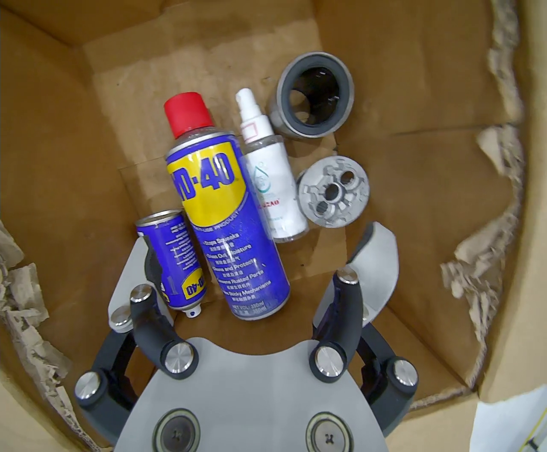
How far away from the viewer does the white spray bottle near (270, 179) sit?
177mm.
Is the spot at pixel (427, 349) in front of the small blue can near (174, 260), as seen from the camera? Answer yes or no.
Yes.
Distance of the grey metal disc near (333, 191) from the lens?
166mm.
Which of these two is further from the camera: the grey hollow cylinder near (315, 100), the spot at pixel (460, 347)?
The grey hollow cylinder near (315, 100).
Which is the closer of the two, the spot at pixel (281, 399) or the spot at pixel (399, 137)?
The spot at pixel (281, 399).
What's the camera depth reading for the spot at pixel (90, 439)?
109mm.
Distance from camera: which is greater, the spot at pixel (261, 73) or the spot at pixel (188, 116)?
The spot at pixel (261, 73).
